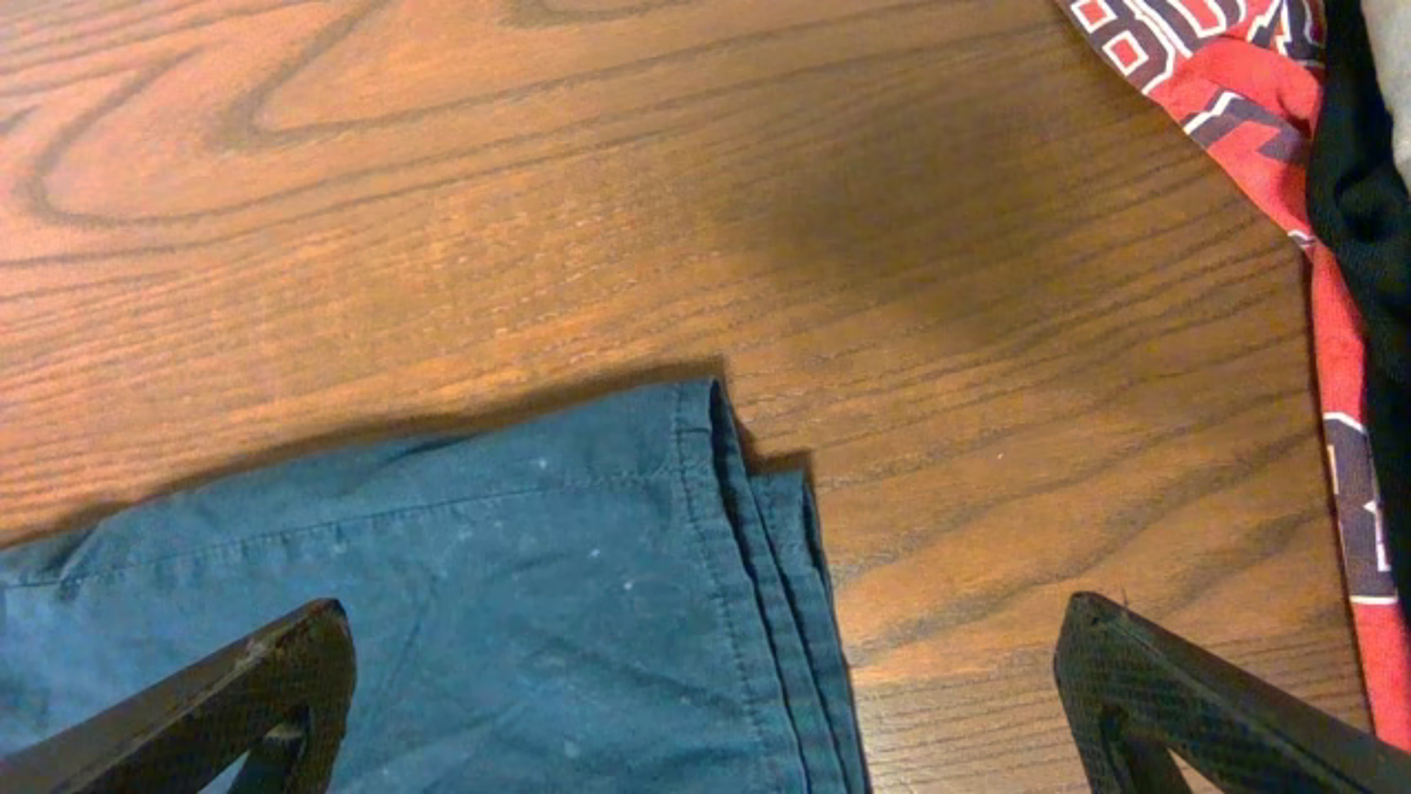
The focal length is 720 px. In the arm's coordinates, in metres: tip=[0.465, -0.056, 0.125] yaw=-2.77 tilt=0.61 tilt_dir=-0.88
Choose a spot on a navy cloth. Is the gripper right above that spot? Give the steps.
Navy cloth: pixel (576, 576)
Going straight down, the gripper lands at: (793, 569)
Offset right in the picture ≈ -0.073 m
Offset up in the picture ≈ -0.005 m
Picture right, in the arm's axes = (cos(yaw), sin(yaw)) = (cos(-2.77), sin(-2.77)) = (-0.932, -0.363)
Picture up, in the arm's axes = (-sin(yaw), cos(yaw)) = (0.363, -0.932)
Move = offset right × picture right + offset up × picture up = -0.073 × (-0.932, -0.363) + (-0.005) × (0.363, -0.932) = (0.066, 0.031) m
Goal = tip + move = (0.465, -0.056) + (0.066, 0.031) = (0.531, -0.025) m
Length of the move = √(0.066² + 0.031²) = 0.073 m
Lined up (within 0.02 m)? 0.073 ≥ 0.02, so no
